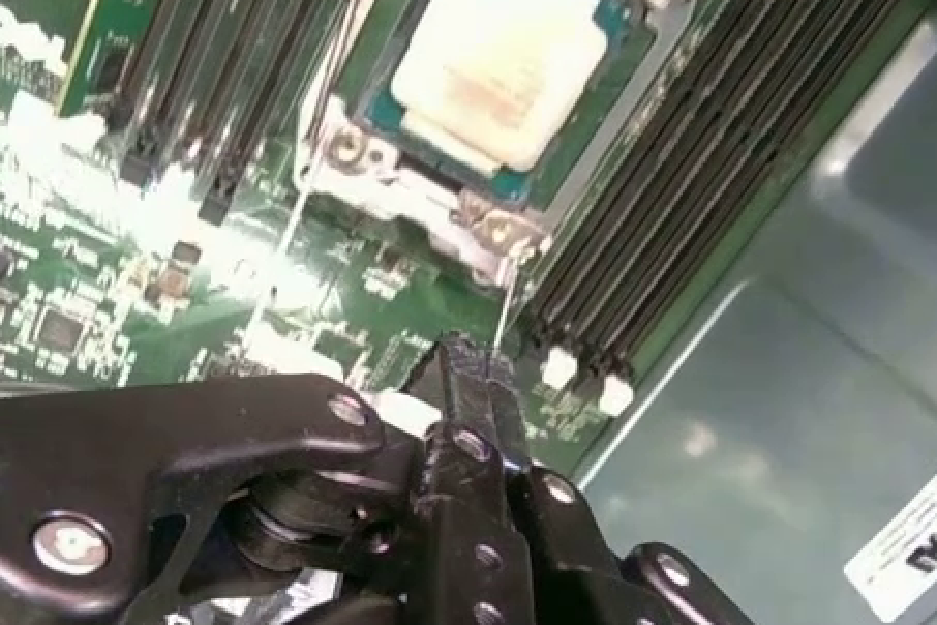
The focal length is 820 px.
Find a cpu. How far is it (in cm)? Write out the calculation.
Pixel: (503, 58)
Edges: (423, 17), (576, 103)
Span in pixels = sqrt((576 - 423)**2 + (103 - 17)**2) = 176 px
Actual span ~ 4.3 cm
Depth = focal length * actual span / span in pixels = 820 * 4.3 / 176 = 20.0 cm
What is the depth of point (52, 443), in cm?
7.8
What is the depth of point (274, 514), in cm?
10.7
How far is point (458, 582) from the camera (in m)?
0.085
